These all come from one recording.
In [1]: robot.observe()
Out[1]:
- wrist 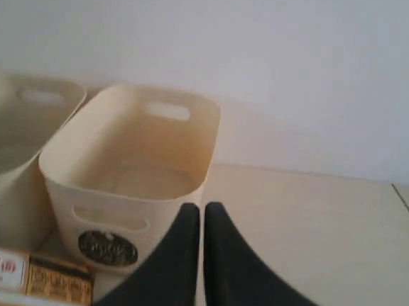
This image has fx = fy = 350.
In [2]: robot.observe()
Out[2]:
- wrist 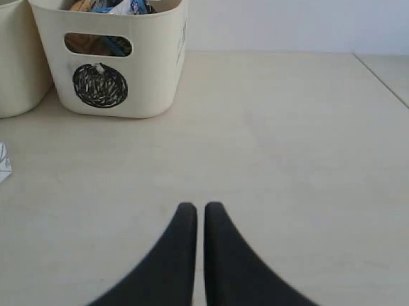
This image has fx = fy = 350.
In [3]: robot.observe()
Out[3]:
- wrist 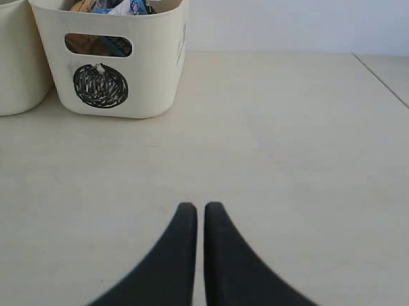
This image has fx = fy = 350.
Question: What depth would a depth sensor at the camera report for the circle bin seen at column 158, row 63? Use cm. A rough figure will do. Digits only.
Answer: 42

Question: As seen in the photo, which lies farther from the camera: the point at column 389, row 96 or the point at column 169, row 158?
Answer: point at column 389, row 96

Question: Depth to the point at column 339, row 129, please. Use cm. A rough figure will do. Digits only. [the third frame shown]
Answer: 48

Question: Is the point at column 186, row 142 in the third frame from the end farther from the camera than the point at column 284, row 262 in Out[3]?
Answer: yes

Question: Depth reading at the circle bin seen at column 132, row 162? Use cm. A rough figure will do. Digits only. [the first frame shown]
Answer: 60

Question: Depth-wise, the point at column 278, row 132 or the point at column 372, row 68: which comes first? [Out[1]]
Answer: point at column 372, row 68

